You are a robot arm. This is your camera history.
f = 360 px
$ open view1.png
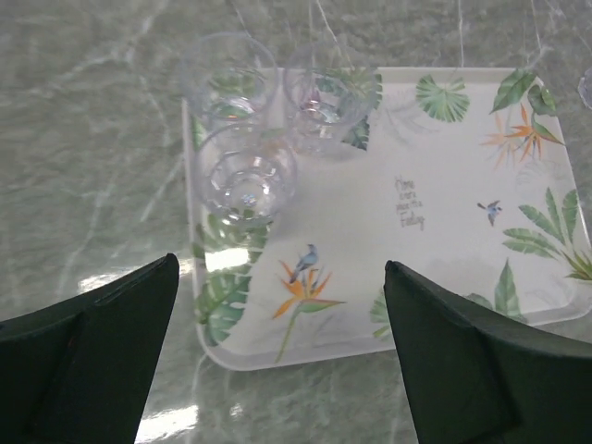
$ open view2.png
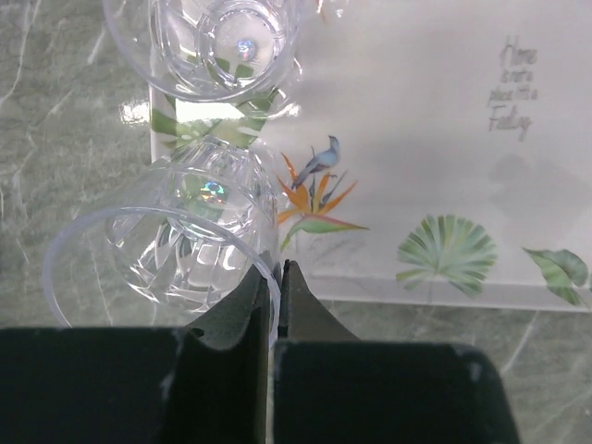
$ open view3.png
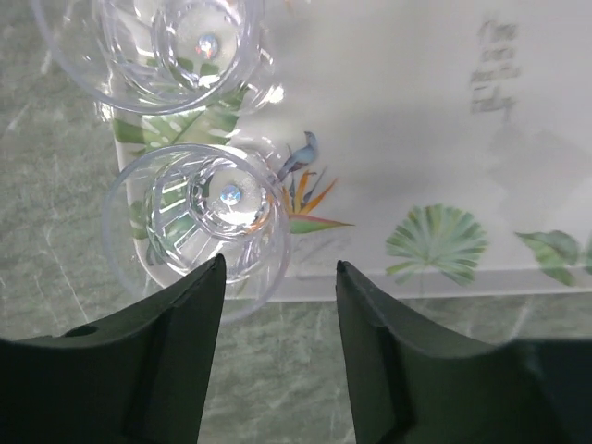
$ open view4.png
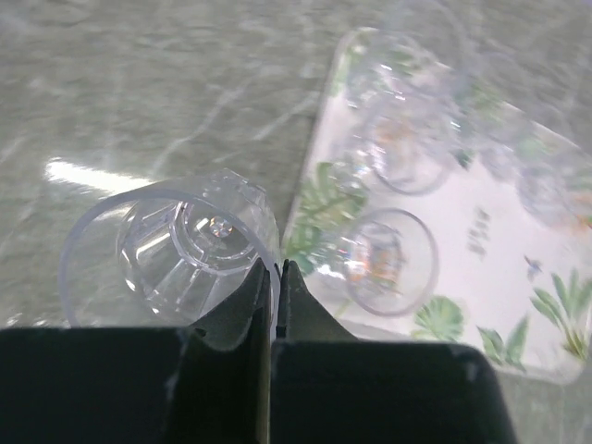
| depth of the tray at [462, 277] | 41 cm |
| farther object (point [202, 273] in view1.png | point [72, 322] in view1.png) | point [202, 273] in view1.png |
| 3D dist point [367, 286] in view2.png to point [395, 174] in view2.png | 8 cm |
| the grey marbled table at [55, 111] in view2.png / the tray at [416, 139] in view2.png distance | 25 cm |
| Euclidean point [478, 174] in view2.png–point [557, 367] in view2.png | 18 cm |
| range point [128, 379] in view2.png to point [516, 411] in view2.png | 36 cm |
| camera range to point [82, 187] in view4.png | 29 cm |
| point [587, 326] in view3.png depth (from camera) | 28 cm |
